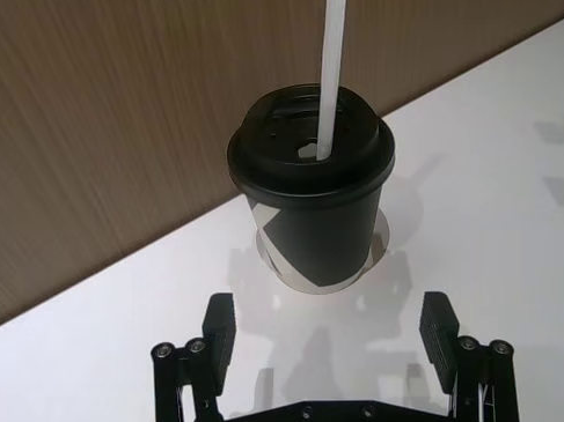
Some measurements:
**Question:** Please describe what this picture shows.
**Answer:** A black lidded cup with a white straw stands on a white surface beside a brown wood-grain panel, with two black gripper fingers in the foreground.

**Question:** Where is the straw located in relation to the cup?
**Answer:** Inserted through the cup's lid

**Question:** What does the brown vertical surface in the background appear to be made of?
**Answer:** Wood or wood-effect panelling

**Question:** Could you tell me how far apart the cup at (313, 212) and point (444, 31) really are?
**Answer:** 29.6 centimeters

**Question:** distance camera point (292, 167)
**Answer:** 22.0 centimeters

